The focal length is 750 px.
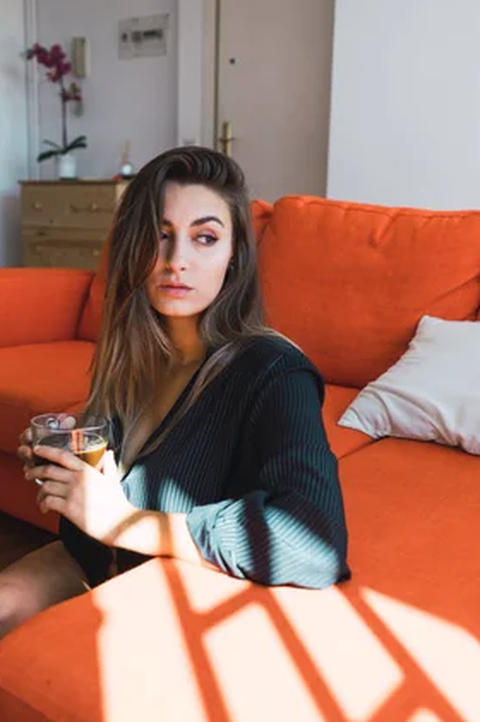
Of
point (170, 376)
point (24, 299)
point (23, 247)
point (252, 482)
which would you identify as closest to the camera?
point (252, 482)

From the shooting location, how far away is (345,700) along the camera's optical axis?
25.4 inches

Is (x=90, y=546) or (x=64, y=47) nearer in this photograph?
(x=90, y=546)

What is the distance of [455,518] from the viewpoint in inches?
42.0

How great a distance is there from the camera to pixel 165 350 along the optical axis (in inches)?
41.3

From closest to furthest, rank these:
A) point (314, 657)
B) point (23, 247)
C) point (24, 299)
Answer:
point (314, 657)
point (24, 299)
point (23, 247)

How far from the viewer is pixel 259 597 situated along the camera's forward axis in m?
0.79

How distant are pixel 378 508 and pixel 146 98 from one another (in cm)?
357

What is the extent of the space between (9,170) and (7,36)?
790 mm

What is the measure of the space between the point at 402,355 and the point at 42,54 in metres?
3.55

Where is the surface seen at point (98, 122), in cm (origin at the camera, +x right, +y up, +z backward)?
(-83, 140, -438)

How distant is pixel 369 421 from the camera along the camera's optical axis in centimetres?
147

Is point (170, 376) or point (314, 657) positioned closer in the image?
point (314, 657)

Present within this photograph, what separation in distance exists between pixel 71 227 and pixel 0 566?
100 inches

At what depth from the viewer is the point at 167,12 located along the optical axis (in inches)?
157

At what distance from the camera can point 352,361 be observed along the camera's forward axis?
5.59 ft

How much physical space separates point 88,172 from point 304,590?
405cm

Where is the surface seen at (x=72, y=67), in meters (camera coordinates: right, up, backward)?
(-0.99, 1.74, -4.42)

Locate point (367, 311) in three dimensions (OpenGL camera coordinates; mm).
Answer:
(285, 111, -1692)

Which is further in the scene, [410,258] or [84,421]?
[410,258]

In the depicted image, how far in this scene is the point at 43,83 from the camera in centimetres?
462

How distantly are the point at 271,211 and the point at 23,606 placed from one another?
4.25 ft

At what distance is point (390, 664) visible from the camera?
0.70m
